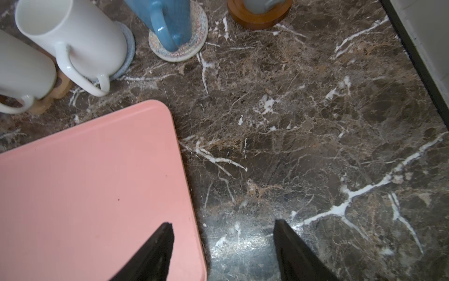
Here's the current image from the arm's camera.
If the gripper were to line up with the plain white cup at 67,26, would it shift left or right? Tell me briefly. -> Looks like left.
My fingers need to get to the blue butterfly cup at 162,14. Left or right, up or down, forward or back, by how much each? Measure in metres. Use a full sentence. -> The move is 0.065 metres to the left, 0.124 metres up and 0.149 metres forward.
Advance the TCP 0.1 metres along its approach direction: would it remain short of the pink tray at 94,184? Reply YES or NO. -> YES
